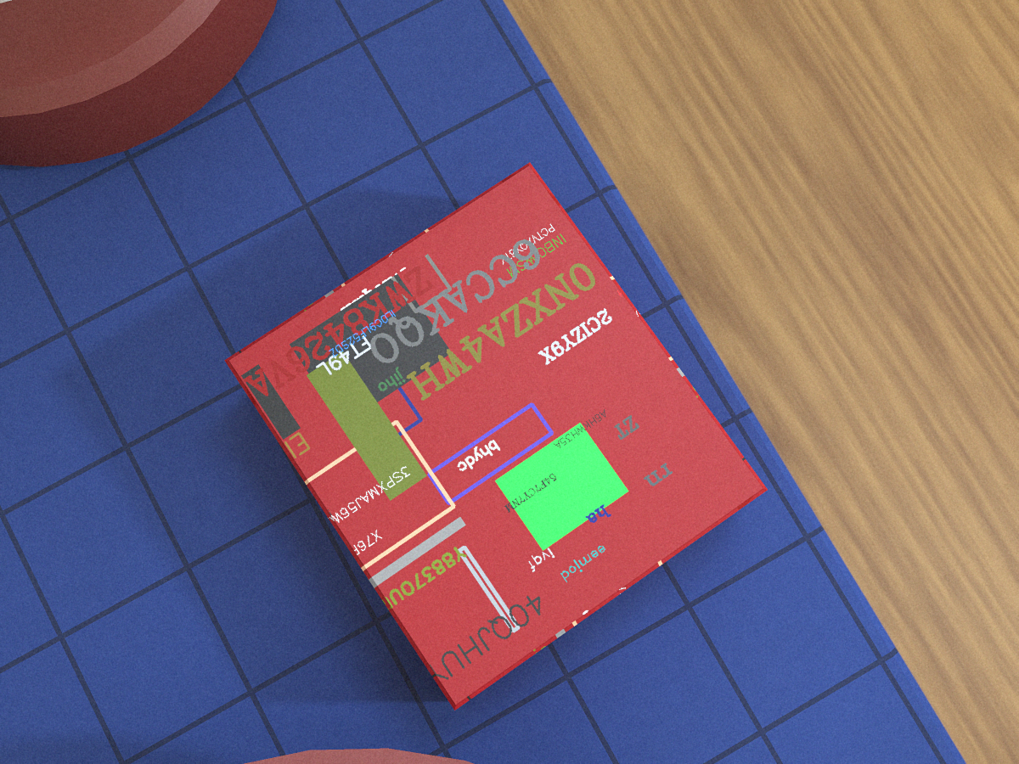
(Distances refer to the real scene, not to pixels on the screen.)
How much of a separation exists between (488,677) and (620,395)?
0.195ft

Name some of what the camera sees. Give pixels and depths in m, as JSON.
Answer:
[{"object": "box", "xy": [494, 432], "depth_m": 0.240}]

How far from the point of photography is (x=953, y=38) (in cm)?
101.9

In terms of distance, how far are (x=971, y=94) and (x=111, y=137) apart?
89.4 cm

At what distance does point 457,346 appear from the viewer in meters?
0.24

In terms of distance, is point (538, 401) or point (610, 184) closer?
point (538, 401)

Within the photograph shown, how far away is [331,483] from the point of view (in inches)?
9.35

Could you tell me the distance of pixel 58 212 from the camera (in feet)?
0.91

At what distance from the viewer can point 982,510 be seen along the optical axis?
944 millimetres

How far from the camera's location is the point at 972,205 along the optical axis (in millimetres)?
991

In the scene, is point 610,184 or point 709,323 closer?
point 610,184

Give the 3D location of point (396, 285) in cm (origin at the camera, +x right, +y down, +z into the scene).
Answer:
(-2.2, -1.9, 24.5)

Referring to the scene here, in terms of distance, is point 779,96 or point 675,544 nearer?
point 675,544

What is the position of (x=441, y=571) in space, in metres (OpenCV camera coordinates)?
(-0.013, 0.036, 0.234)

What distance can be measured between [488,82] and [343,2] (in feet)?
0.13

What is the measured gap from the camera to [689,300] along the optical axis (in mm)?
974

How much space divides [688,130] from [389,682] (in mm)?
808

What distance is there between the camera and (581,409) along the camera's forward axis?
0.789ft
